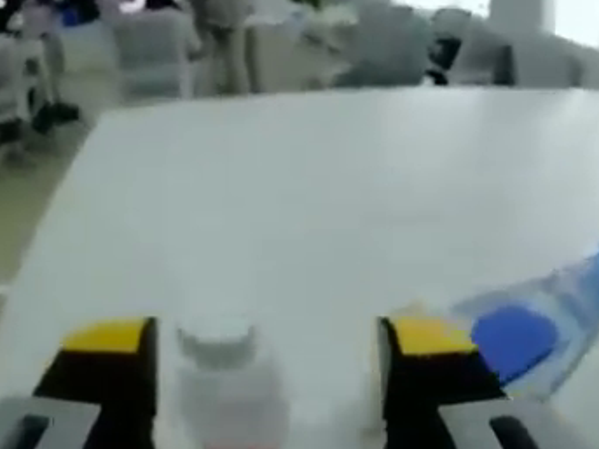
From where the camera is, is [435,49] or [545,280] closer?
[545,280]

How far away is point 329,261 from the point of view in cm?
40.7

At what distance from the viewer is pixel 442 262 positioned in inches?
15.96

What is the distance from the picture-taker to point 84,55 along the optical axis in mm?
2927

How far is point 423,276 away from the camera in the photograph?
0.388m

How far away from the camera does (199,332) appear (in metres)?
0.119

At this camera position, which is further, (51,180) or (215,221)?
(51,180)

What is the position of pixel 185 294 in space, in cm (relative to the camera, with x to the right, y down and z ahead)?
(-11.1, 7.2, 35.5)

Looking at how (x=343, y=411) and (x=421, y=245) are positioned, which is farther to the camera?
(x=421, y=245)

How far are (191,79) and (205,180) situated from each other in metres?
1.753

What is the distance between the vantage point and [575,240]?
42.7 cm

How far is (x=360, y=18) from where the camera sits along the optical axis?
199.6cm

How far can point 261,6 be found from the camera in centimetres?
450.7

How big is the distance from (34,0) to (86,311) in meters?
3.332

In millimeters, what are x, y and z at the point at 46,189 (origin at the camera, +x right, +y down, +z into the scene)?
(-1636, -173, 2005)

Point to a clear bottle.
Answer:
[229,397]

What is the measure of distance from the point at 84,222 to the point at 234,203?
8.21 inches

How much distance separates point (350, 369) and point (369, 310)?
0.072 meters
